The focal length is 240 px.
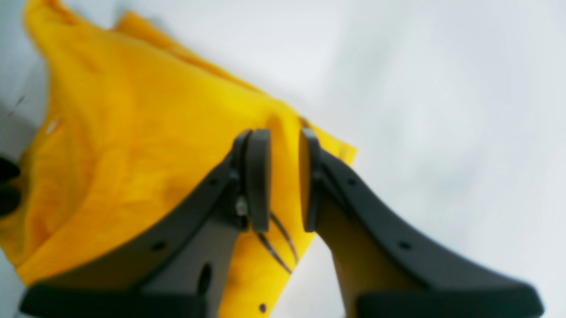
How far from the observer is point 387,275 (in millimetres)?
56

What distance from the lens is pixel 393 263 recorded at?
0.174 ft

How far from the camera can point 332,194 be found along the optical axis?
0.257ft

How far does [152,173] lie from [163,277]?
0.177 metres

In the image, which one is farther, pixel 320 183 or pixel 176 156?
pixel 176 156

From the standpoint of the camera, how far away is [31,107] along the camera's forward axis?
24.7 centimetres

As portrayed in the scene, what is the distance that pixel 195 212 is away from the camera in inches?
2.72

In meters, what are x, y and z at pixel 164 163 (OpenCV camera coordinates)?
(-0.101, 0.004, 0.206)

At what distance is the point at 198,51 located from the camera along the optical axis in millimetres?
246

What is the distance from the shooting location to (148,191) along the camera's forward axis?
0.203 m

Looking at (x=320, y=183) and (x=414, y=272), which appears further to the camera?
(x=320, y=183)

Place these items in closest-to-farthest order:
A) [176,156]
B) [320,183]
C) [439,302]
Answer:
[439,302] < [320,183] < [176,156]

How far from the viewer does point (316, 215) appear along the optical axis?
3.67 inches

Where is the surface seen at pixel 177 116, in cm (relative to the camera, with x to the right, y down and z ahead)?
(-9.1, -3.7, 20.7)

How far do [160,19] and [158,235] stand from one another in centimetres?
26.9

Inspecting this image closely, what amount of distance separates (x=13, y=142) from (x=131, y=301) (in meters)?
0.326
